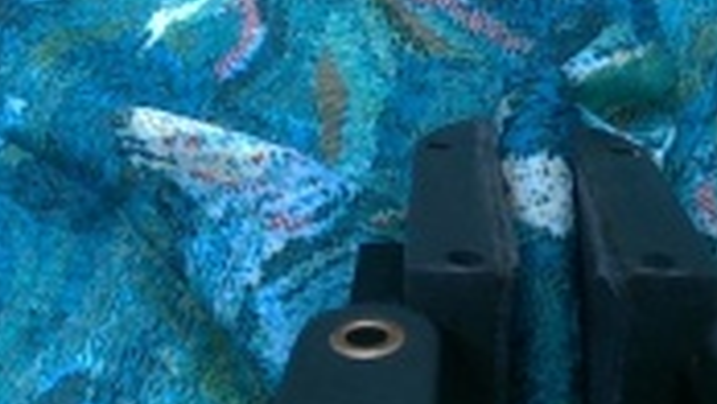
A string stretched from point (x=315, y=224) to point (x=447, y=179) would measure 0.6 inches.
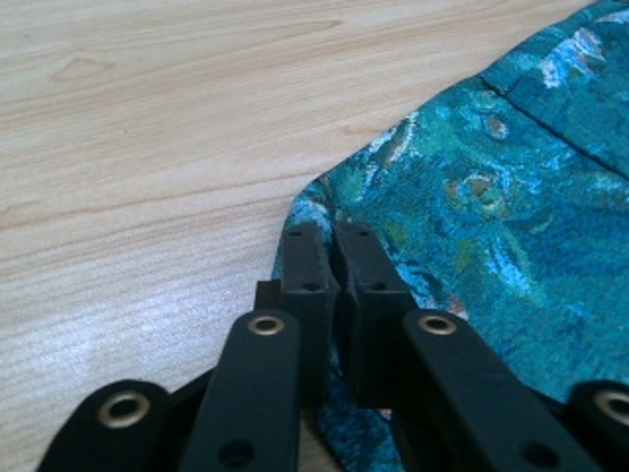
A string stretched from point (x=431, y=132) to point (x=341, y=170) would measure 1.3 inches.
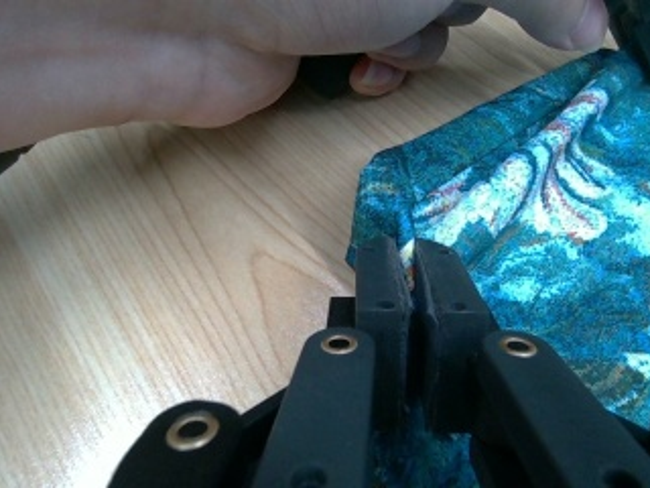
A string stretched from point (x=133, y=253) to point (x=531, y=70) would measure 6.3 inches.
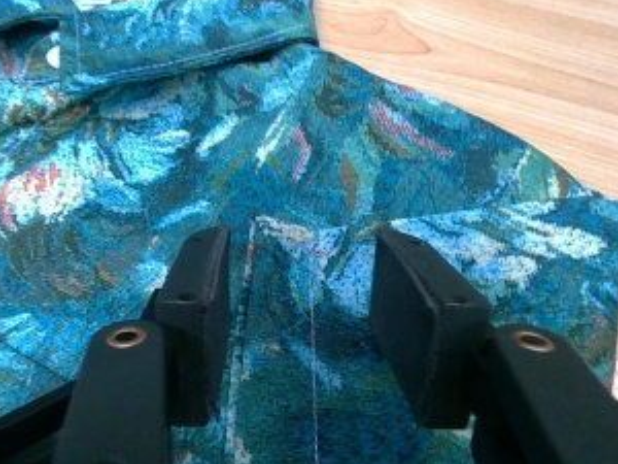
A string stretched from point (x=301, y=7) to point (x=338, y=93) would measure 1.8 inches.
